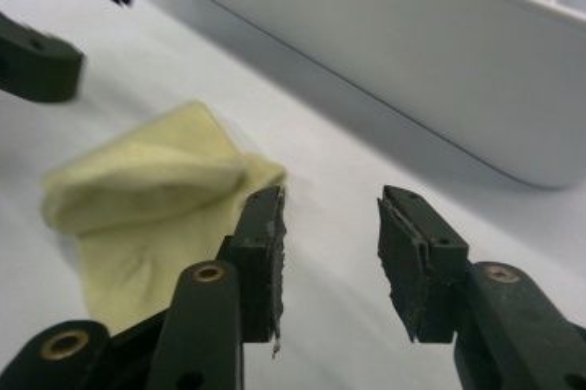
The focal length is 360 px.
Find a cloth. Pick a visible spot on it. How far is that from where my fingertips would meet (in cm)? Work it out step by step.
Where the fingertips would meet: at (330, 215), depth ≈ 11.2 cm
Cloth: at (145, 199), depth ≈ 14.9 cm
Ahead = object depth - fingertip depth = 14.9 - 11.2 = 3.7 cm
Right of the fingertips ≈ -7.5 cm
Down from the fingertips ≈ -0.5 cm
Straight-line distance = √(ahead² + right² + down²) = √(3.7² + (-7.5)² + (-0.5)²) = 8.4 cm
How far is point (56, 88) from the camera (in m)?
0.117
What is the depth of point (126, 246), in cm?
15.1
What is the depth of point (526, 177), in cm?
15.8
